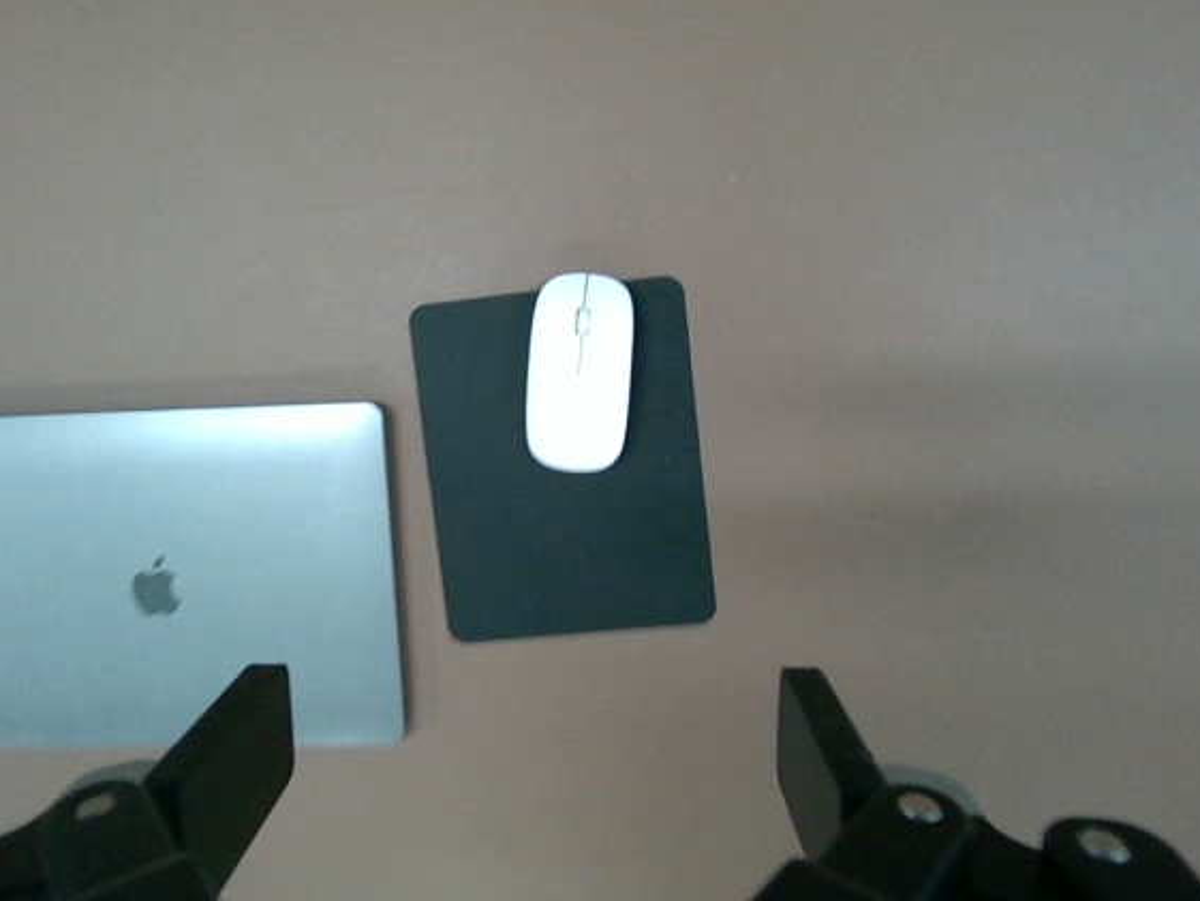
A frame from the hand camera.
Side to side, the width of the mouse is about 0.057 m.
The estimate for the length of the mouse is 0.116 m.
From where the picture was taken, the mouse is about 0.464 m away.
